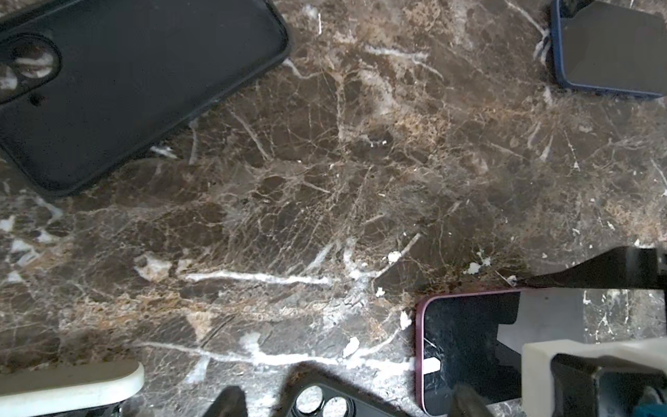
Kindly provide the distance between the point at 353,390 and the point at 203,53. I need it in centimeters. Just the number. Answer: 20.1
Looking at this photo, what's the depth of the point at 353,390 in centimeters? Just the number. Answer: 21.2
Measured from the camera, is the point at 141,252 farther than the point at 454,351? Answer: nope
